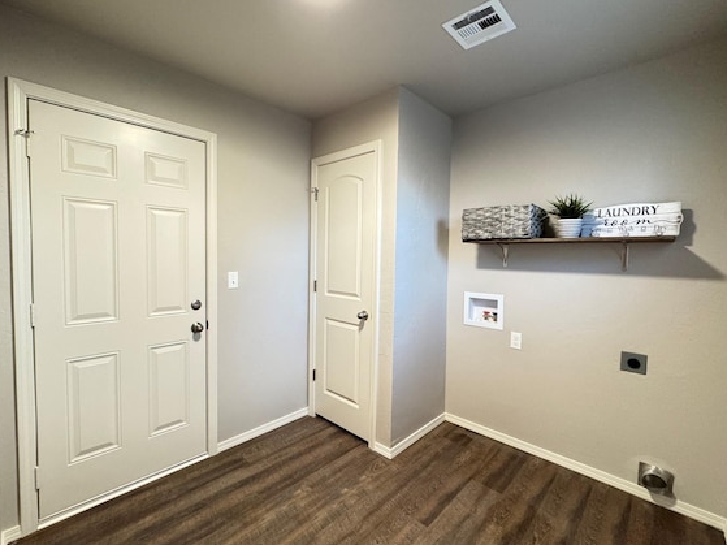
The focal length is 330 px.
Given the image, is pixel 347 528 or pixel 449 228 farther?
pixel 449 228

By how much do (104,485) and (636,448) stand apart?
2.97 m

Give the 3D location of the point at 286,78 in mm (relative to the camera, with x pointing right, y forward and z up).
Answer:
(-483, 2015, 1208)

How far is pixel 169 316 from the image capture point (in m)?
1.94

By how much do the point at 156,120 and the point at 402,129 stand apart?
1.47 metres

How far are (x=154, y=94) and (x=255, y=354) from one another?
1.76 m

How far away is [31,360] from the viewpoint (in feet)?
4.96

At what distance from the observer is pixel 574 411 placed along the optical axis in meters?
2.11

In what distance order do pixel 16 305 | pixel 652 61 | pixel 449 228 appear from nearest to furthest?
pixel 16 305 < pixel 652 61 < pixel 449 228

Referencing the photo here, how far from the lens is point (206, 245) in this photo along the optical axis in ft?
6.81

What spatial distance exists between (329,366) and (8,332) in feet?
6.03

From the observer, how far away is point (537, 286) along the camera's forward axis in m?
2.23

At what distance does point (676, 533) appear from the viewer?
5.43 ft

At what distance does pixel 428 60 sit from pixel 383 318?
1565mm

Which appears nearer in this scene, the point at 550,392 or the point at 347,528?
the point at 347,528

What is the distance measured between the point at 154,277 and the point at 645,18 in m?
2.80

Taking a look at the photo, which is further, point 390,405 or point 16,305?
point 390,405

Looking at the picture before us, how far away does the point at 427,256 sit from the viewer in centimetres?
243

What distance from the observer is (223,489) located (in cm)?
186

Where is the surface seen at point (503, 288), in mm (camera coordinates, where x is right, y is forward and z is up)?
(1008, 2379, -113)

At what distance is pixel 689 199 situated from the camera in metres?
1.73

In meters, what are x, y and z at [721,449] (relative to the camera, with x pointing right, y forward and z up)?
(1.80, 1.69, -0.89)

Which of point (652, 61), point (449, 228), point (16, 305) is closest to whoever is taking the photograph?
point (16, 305)
